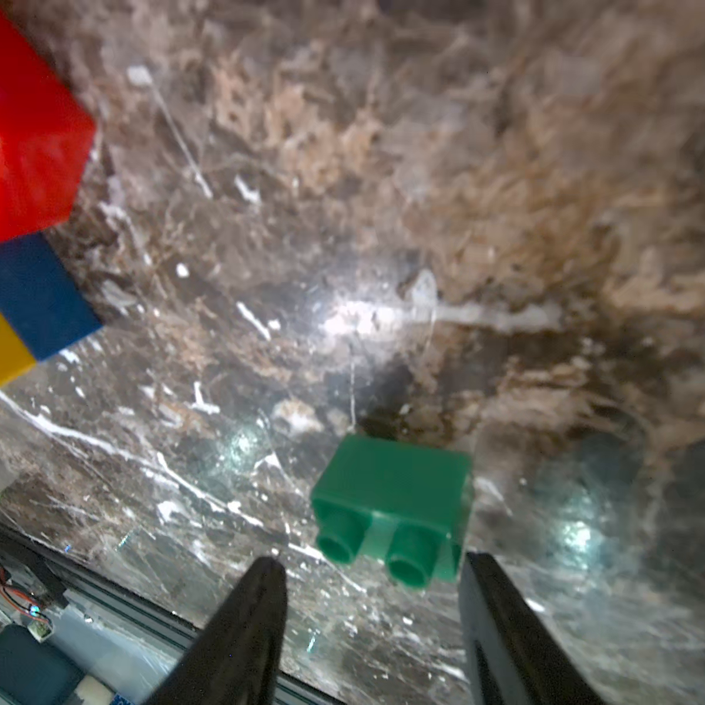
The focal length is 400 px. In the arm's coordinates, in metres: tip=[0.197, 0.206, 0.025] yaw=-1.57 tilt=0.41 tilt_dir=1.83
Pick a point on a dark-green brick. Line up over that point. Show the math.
Dark-green brick: pixel (394, 487)
Where the gripper would land: (401, 513)
Error right in the picture ~ 0.003 m
Error up in the picture ~ 0.026 m
Picture right, in the arm's axes = (cos(yaw), sin(yaw)) = (cos(-1.57), sin(-1.57)) = (0.001, -1.000)
Picture up, in the arm's axes = (-sin(yaw), cos(yaw)) = (1.000, 0.001)
Move = error right * picture right + error up * picture up = 0.003 * (0.001, -1.000) + 0.026 * (1.000, 0.001) = (0.026, -0.003) m
New position = tip + move = (0.197, 0.206) + (0.026, -0.003) = (0.223, 0.203) m
Length of the move = sqrt(0.026**2 + (-0.003)**2) = 0.026 m
Lined up already (within 0.02 m)? 0.026 >= 0.02, so no
